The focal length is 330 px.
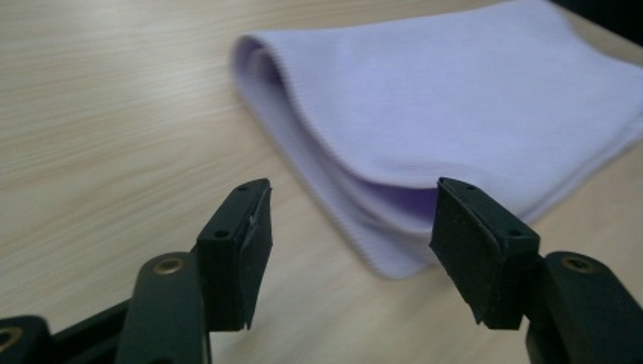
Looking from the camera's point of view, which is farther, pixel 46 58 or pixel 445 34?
pixel 445 34

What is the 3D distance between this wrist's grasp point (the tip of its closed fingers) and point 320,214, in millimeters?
64

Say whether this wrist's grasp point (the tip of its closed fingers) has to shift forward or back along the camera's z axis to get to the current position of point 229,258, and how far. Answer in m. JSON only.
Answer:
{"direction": "back", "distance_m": 0.045}

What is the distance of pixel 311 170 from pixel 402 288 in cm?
8.1

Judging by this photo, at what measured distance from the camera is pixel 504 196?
195 millimetres

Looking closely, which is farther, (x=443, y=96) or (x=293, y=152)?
(x=443, y=96)

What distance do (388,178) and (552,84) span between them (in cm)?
22.9

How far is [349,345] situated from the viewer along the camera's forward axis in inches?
5.46

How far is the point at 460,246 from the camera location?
0.087m

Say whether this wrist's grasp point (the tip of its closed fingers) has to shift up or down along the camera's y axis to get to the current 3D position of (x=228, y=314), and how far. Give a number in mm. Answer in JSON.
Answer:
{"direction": "down", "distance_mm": 22}

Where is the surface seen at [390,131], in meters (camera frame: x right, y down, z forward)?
(0.045, -0.034, 0.218)

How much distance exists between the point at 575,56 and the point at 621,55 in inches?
5.88

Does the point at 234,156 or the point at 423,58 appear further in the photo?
the point at 423,58

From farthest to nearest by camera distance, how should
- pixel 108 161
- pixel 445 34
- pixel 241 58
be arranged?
pixel 445 34 > pixel 241 58 > pixel 108 161

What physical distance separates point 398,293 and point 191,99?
0.548 feet

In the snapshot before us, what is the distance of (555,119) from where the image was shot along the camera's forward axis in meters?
0.266

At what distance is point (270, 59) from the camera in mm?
223

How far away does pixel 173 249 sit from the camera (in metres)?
0.148

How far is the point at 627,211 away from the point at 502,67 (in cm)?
15.2

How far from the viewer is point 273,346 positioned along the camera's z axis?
0.435 ft

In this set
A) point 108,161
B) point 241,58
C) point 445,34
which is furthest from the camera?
point 445,34

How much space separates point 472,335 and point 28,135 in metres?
0.240

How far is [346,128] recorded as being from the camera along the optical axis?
209 mm

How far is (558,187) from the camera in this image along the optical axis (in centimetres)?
22.1

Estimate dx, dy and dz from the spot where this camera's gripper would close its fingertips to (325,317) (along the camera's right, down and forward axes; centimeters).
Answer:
(-0.8, 5.2, 3.0)

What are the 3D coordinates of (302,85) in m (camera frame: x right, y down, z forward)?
(-0.012, -0.061, 0.209)

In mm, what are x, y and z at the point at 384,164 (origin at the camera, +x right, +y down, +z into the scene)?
(37, -10, 194)
